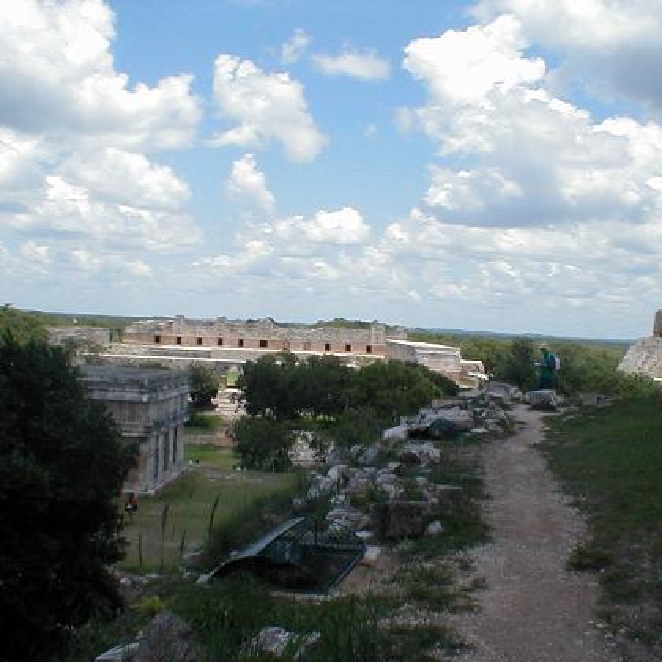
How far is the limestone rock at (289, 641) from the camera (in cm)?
497.9
